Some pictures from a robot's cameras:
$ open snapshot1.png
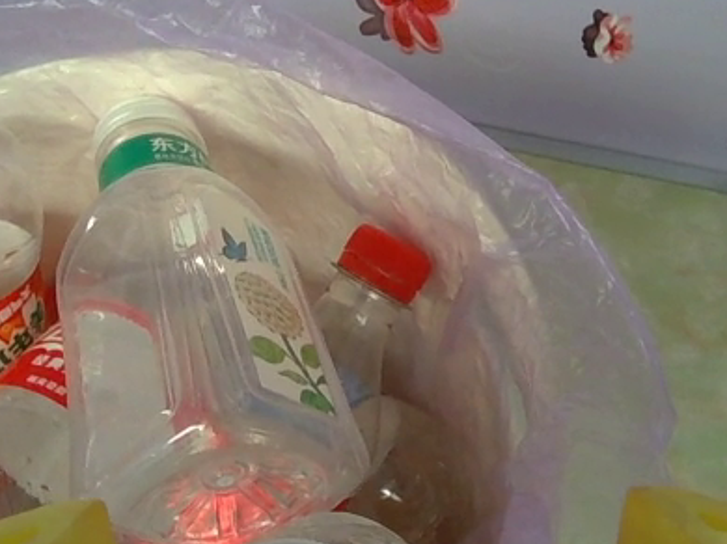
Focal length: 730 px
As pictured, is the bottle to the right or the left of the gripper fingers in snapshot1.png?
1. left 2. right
1
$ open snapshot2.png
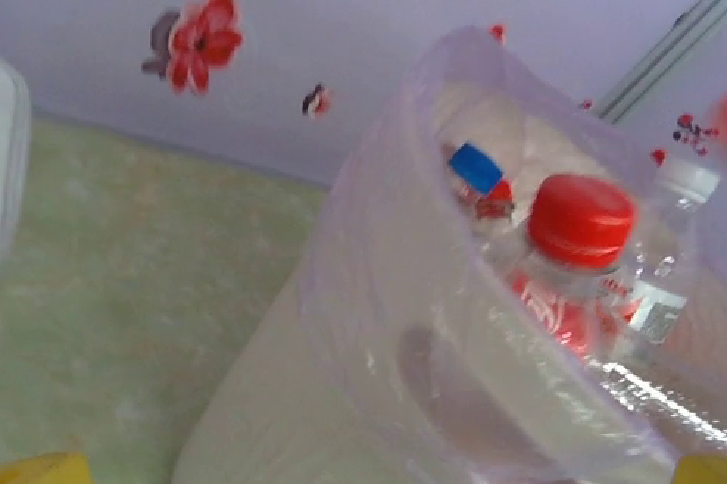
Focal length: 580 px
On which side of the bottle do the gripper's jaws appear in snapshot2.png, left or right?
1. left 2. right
1
